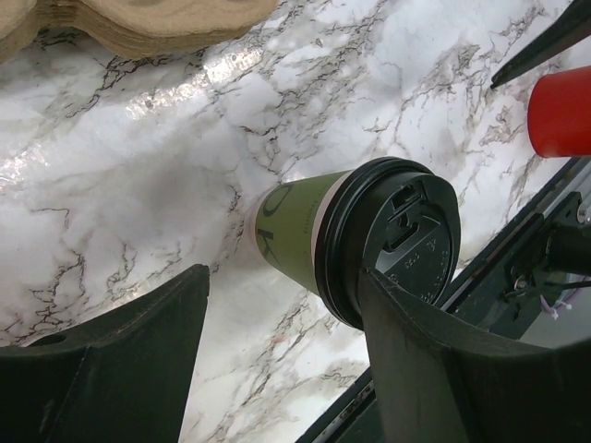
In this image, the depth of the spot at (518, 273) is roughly 17.9 inches.
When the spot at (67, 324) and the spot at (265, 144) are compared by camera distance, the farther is the spot at (265, 144).
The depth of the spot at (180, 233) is 9.3 inches.
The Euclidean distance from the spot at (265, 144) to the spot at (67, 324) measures 6.6 inches.
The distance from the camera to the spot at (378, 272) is 5.1 inches.
